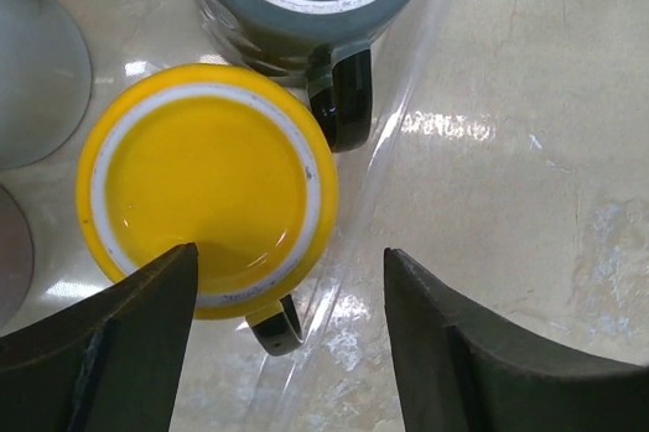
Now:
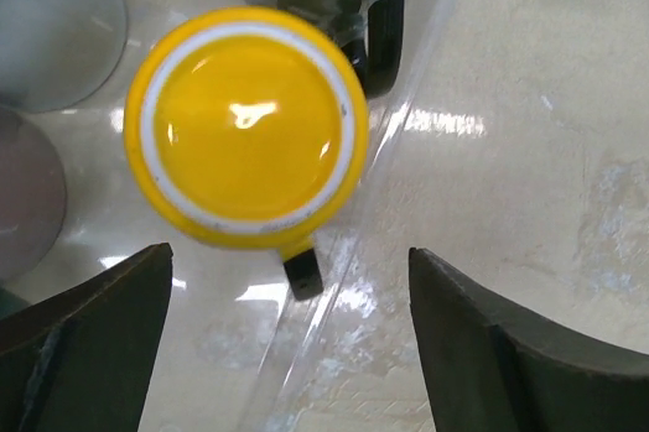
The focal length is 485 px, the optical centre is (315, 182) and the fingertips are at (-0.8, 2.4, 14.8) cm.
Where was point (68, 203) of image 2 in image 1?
[36, 260]
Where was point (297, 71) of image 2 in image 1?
[259, 132]
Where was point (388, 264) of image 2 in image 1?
[372, 315]
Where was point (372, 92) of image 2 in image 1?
[345, 143]
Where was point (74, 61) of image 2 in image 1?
[34, 119]
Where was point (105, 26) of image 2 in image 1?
[70, 76]
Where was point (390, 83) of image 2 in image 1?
[364, 135]
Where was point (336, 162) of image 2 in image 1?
[301, 228]
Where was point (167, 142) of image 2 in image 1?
[120, 212]
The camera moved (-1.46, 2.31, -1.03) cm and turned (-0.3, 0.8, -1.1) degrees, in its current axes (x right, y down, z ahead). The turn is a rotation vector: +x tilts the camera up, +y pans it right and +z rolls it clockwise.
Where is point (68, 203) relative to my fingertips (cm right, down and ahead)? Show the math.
Match in image 1: (36, 260)
Lens distortion: small
Without the rotation = (36, 260) rotated by (0.3, -0.8, 1.1) degrees = (26, 253)
Disparity in y = 253 - 203 = 50 px
Pixels from centre = 253 - 182 = 71 px
Depth = (focal length * move down - pixels from centre * move ahead) / disparity = (485 * 2.31 - 71 * (-1.03)) / 50 = (1120.35 - (-73.13)) / 50 = 1193.48 / 50 = 23.9 cm
Right of the camera = (x - centre x) * depth / focal length = (68 - 315) * 23.9 / 485 = -12.2 cm
Down from the camera = (y - centre y) * depth / focal length = (203 - 182) * 23.9 / 485 = 1.0 cm
Offset = (right, down, depth) - fingertips = (-12.2, 1.0, 23.9) - (-0.8, 2.4, 14.8) = (-11.4, -1.4, 9.1) cm
Between the fingers? no
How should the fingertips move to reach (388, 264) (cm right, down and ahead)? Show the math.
Match in image 1: (372, 315)
Lens distortion: small
Without the rotation = (372, 315) rotated by (0.3, -0.8, 1.1) degrees = (363, 313)
Disparity in y = 313 - 264 = 49 px
Pixels from centre = 313 - 182 = 131 px
Depth = (focal length * move down - pixels from centre * move ahead) / disparity = (485 * 2.31 - 131 * (-1.03)) / 49 = (1120.35 - (-134.93)) / 49 = 1255.28 / 49 = 25.6 cm
Right of the camera = (x - centre x) * depth / focal length = (388 - 315) * 25.6 / 485 = 3.9 cm
Down from the camera = (y - centre y) * depth / focal length = (264 - 182) * 25.6 / 485 = 4.3 cm
Offset = (right, down, depth) - fingertips = (3.9, 4.3, 25.6) - (-0.8, 2.4, 14.8) = (4.7, 1.9, 10.8) cm
Between the fingers? no
